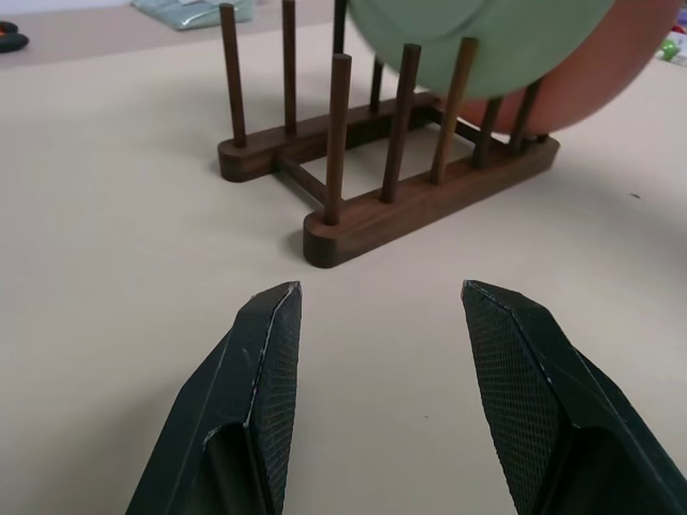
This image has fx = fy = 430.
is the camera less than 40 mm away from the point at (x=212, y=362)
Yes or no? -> no
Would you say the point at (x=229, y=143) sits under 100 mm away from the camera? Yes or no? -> no
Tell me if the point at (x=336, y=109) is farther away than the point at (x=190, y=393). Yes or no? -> yes
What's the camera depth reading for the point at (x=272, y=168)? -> approximately 270 mm
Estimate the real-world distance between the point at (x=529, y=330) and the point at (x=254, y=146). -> approximately 226 mm
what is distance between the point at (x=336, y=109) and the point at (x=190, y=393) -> approximately 140 mm
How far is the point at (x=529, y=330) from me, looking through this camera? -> approximately 73 mm
